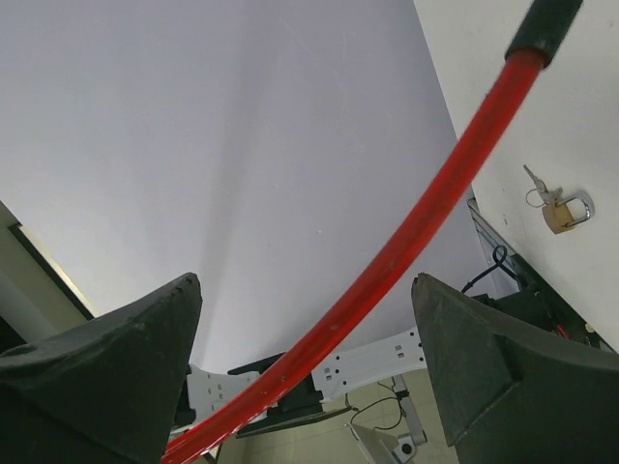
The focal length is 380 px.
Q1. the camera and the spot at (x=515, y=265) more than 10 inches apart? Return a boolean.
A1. true

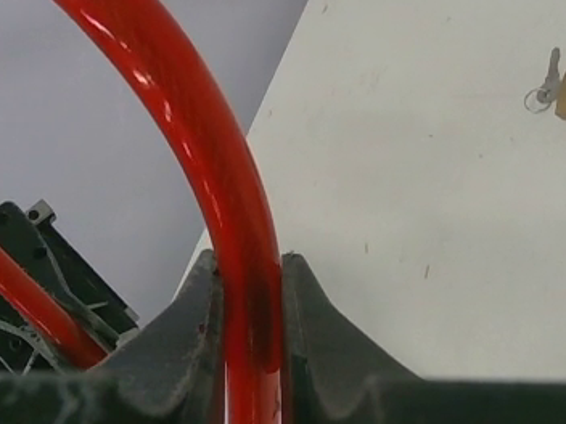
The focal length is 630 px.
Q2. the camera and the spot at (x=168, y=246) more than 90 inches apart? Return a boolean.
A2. false

